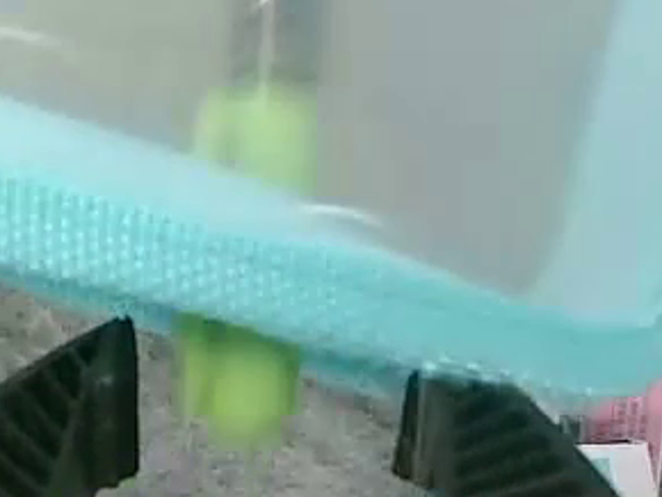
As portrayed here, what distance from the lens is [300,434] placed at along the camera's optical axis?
0.727 feet

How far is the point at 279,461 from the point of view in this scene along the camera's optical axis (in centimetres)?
22.3

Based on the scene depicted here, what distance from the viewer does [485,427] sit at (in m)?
0.12

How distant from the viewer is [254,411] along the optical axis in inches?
5.15

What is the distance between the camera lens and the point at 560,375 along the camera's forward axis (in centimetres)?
12.9

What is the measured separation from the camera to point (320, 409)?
0.22m

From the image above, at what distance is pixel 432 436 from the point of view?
0.12 m

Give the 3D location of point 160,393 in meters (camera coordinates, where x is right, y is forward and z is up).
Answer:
(-0.036, 0.215, -0.030)

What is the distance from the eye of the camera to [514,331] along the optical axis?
128 millimetres

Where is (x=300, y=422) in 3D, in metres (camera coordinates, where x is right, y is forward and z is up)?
(-0.007, 0.221, -0.037)

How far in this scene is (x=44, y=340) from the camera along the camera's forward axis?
209 mm
